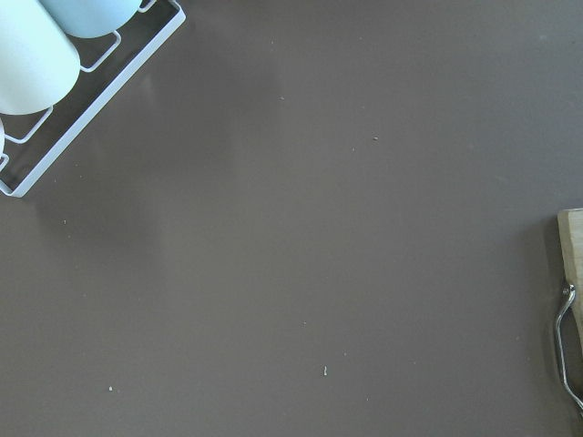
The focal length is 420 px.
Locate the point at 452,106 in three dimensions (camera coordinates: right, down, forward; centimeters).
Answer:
(14.1, -10.1, 37.4)

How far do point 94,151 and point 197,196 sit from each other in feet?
0.34

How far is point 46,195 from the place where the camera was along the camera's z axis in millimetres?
380

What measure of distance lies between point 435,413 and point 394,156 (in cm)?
22.3

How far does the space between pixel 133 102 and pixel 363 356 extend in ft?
0.99

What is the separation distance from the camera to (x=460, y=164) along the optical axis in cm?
37.0

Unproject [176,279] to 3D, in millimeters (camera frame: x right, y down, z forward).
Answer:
(-101, 52, 372)

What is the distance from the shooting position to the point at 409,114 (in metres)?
0.37

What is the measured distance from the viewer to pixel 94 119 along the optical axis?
0.38 metres

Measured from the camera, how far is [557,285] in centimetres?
36.2

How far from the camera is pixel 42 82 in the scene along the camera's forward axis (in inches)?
11.19

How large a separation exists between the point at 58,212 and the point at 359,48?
306mm

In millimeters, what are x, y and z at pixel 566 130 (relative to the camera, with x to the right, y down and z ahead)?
(240, -79, 369)

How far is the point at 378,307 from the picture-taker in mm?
365

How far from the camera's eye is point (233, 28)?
38.3 cm

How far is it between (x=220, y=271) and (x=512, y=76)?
31.0 centimetres

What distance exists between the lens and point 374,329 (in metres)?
0.36

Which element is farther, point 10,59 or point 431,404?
point 431,404

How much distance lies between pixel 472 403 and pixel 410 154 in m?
0.22

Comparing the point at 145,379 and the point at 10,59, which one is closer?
the point at 10,59
